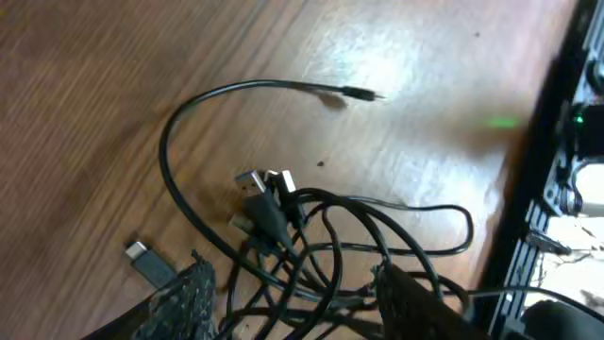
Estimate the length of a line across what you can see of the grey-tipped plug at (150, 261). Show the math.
Physical size ≈ 1.3 cm
Edge pixels: (139, 273), (158, 254)
Apparent size = sqrt((158 - 139)^2 + (273 - 254)^2) = 27 px
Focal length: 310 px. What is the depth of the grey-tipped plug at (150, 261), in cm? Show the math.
Distance from the camera = focal length * physical size / apparent size = 310 * 1.3 / 27 = 14.9 cm
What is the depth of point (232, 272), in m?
0.18
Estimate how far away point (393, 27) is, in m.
0.23
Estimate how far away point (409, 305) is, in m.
0.07
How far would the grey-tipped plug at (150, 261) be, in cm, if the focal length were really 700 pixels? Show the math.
Distance from the camera = focal length * physical size / apparent size = 700 * 1.3 / 27 = 33.7 cm
